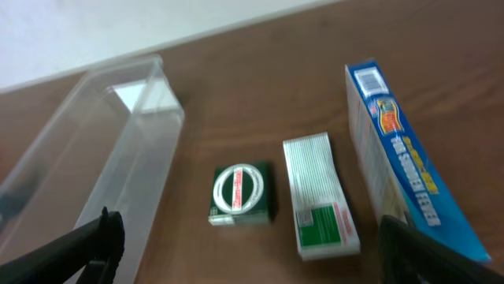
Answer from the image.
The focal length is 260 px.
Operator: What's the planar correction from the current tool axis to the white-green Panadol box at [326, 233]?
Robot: It's 6 cm right and 9 cm down in the gripper's frame.
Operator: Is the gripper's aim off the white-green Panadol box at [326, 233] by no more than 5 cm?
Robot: no
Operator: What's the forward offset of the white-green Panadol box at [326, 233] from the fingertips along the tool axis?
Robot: 9 cm in the pointing direction.
